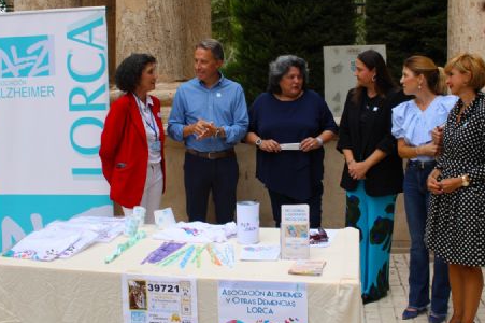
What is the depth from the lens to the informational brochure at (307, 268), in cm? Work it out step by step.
Opposite edges: (289, 268), (324, 267)
Real span parallel to the image plane ≈ 15.8 cm
Apparent span = √((324 - 289)² + (268 - 267)²) = 35 px
Focal length ≈ 600 px
Depth = focal length × real span / apparent span = 600 × 15.8 / 35 = 270.9 cm
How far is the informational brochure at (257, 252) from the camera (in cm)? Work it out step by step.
Opposite edges: (239, 252), (280, 252)
Real span parallel to the image plane ≈ 19.9 cm
Apparent span = 280 - 239 = 41 px
Depth = focal length × real span / apparent span = 600 × 19.9 / 41 = 291.2 cm
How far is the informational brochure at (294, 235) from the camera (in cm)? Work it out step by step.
Opposite edges: (294, 204), (294, 260)
Real span parallel to the image plane ≈ 27.1 cm
Apparent span = 260 - 204 = 56 px
Depth = focal length × real span / apparent span = 600 × 27.1 / 56 = 290.4 cm
